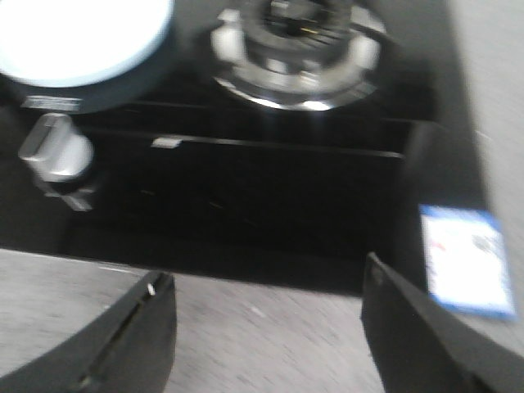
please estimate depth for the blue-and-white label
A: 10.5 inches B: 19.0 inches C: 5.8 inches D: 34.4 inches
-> A
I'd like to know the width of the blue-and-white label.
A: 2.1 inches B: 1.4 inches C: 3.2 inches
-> A
